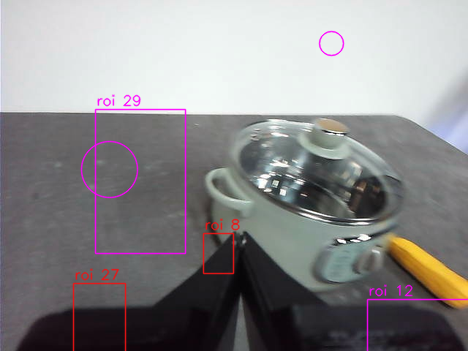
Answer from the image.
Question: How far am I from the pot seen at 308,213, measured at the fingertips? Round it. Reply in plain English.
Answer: approx 0.23 m

